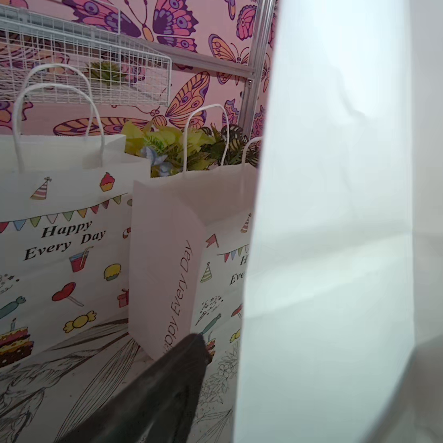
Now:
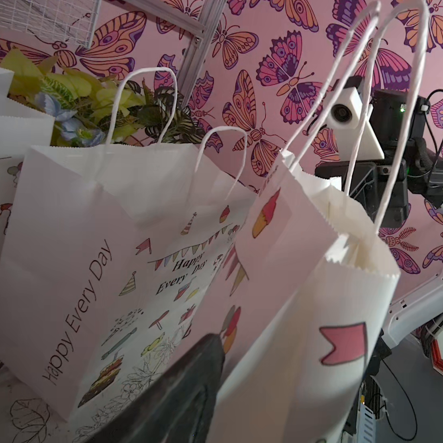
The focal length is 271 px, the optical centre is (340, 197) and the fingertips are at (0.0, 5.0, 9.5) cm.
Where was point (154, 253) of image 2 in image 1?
[221, 247]
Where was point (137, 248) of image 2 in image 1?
[207, 242]
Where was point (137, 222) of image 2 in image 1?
[205, 222]
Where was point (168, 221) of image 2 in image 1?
[228, 220]
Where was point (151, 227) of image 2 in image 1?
[215, 225]
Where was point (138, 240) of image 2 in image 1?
[207, 235]
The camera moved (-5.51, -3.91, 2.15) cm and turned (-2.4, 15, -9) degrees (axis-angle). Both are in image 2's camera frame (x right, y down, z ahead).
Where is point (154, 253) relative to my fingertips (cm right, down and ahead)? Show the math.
Same point in image 1: (221, 247)
Lens distortion: small
Without the rotation = (221, 247) rotated by (2.4, -15, 9) degrees = (117, 214)
Disparity in y = 214 - 253 = -39 px
Pixels from centre = 214 - 197 = 17 px
Depth = (focal length * move down - pixels from centre * move ahead) / disparity = (271 * (-3.91) - 17 * 2.15) / (-39) = (-1059.61 - 36.55) / (-39) = -1096.16 / (-39) = 28.1 cm
Right of the camera: about -19.1 cm
Down from the camera: about 5.4 cm
Offset = (right, down, depth) - fingertips = (-19.1, 5.4, 28.1) - (0.0, 5.0, 9.5) = (-19.1, 0.4, 18.6) cm
Between the fingers? no
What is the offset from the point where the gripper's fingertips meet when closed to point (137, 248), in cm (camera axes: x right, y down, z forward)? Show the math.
Same point in image 1: (207, 242)
Lens distortion: small
Without the rotation = (207, 242) rotated by (2.4, -15, 9) degrees = (98, 206)
Disparity in y = 206 - 248 = -42 px
Pixels from centre = 206 - 197 = 9 px
Depth = (focal length * move down - pixels from centre * move ahead) / disparity = (271 * (-3.91) - 9 * 2.15) / (-42) = (-1059.61 - 19.35) / (-42) = -1078.96 / (-42) = 25.7 cm
Right of the camera: about -19.1 cm
Down from the camera: about 4.6 cm
Offset = (right, down, depth) - fingertips = (-19.1, 4.6, 25.7) - (0.0, 5.0, 9.5) = (-19.1, -0.4, 16.2) cm
Between the fingers? no
